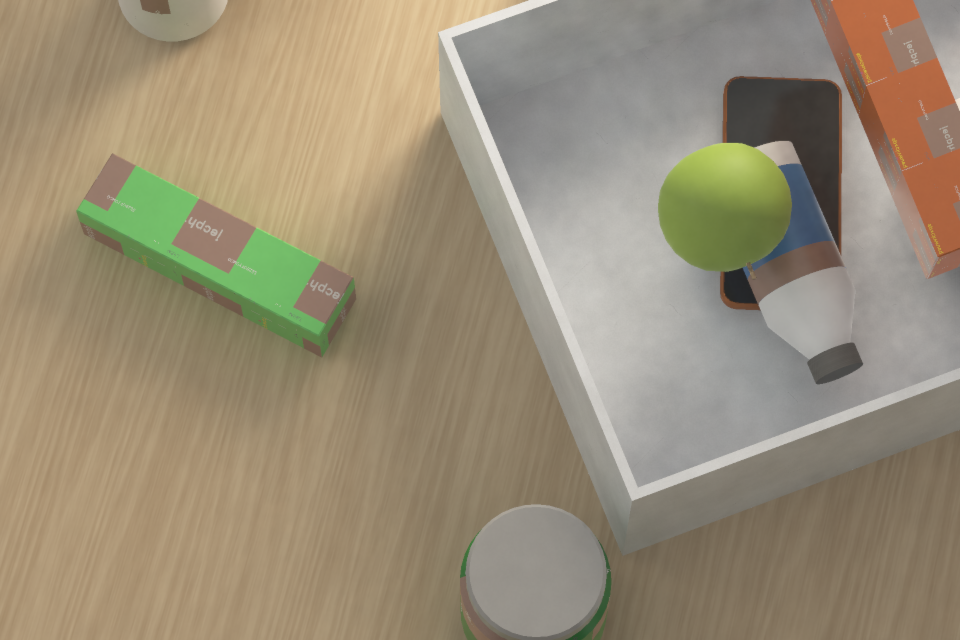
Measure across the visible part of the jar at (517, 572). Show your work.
Physical span ~ 8.3 cm
Edges: (460, 572), (610, 572)
Apparent span = 610 - 460 = 150 px
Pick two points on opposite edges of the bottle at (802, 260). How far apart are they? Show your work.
Physical span ~ 5.5 cm
Edges: (749, 283), (836, 246)
Apparent span = sqrt((836 - 749)**2 + (283 - 246)**2) = 95 px
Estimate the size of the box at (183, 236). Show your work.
Physical span ~ 17.0 cm
Edges: (90, 188), (343, 320)
Apparent span = sqrt((343 - 90)**2 + (320 - 188)**2) = 285 px
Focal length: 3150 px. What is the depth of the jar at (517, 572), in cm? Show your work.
Depth = focal length * physical span / apparent span = 3150 * 8.3 / 150 = 174.3 cm
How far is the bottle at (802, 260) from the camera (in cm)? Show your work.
Depth = focal length * physical span / apparent span = 3150 * 5.5 / 95 = 182.4 cm
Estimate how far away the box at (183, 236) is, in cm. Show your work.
Depth = focal length * physical span / apparent span = 3150 * 17.0 / 285 = 187.9 cm
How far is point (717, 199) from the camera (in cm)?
177.1
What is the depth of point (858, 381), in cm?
187.4
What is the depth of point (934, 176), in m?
1.748
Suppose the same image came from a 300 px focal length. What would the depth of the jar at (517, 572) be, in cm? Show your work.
Depth = focal length * physical span / apparent span = 300 * 8.3 / 150 = 16.6 cm
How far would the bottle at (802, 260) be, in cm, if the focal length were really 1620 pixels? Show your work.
Depth = focal length * physical span / apparent span = 1620 * 5.5 / 95 = 93.8 cm
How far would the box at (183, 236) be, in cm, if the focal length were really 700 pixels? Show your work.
Depth = focal length * physical span / apparent span = 700 * 17.0 / 285 = 41.8 cm
